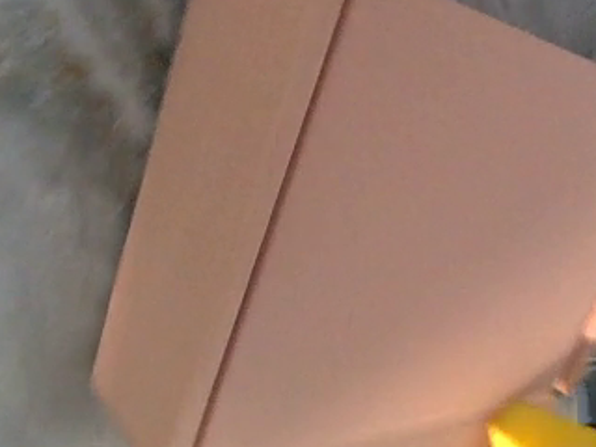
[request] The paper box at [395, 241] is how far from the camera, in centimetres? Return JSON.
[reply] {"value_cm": 14.8}
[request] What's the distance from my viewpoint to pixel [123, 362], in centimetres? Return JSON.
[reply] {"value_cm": 15.7}
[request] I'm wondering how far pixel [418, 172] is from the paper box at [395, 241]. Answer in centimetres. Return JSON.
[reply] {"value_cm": 1.5}
